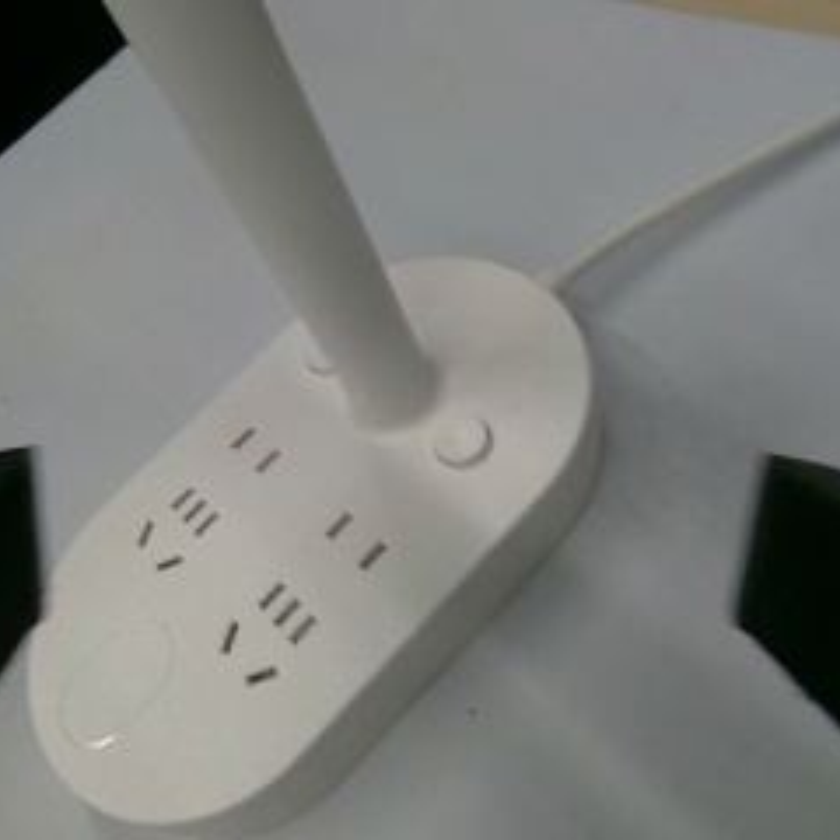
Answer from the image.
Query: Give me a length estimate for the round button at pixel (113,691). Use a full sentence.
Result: The true length of the round button at pixel (113,691), not its pixel size, is 3.5 cm.
